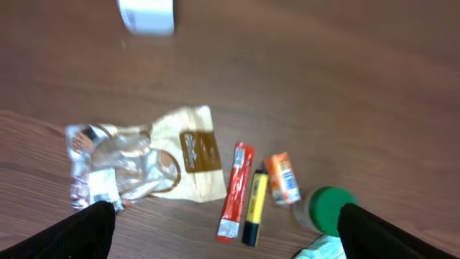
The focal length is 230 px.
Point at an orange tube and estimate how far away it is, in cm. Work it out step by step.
Location: (282, 178)
Opposite edges: (273, 154), (289, 204)
Apparent size = sqrt((289 - 273)**2 + (204 - 154)**2) = 52 px
True size ~ 7.5 cm
Distance = focal length * true size / apparent size = 230 * 7.5 / 52 = 33.2 cm
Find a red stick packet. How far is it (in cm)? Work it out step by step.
Location: (235, 191)
Opposite edges: (226, 242), (246, 144)
Apparent size = sqrt((246 - 226)**2 + (242 - 144)**2) = 100 px
True size ~ 15.7 cm
Distance = focal length * true size / apparent size = 230 * 15.7 / 100 = 36.1 cm
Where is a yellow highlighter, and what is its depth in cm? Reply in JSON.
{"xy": [254, 208], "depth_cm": 36.0}
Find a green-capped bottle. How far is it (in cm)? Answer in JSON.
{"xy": [330, 205], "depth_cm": 31.4}
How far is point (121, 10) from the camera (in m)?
0.392
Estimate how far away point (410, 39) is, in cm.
51.2
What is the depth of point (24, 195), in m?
0.346
